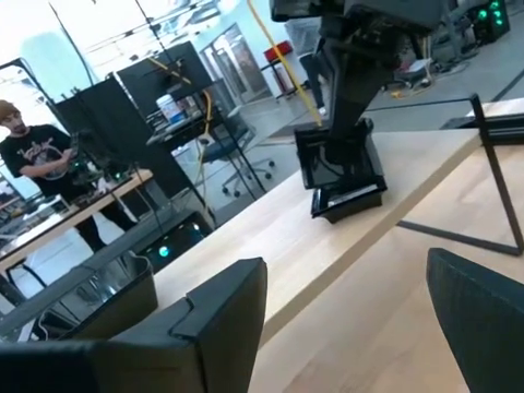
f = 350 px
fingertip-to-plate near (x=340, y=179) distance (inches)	8.1
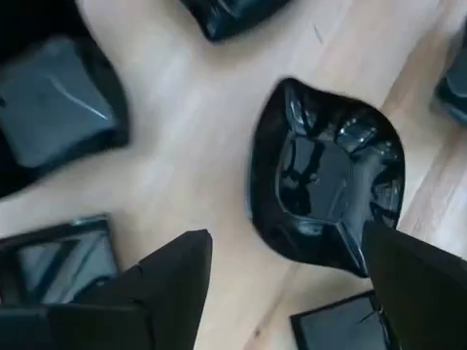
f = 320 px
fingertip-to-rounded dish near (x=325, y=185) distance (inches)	2.1
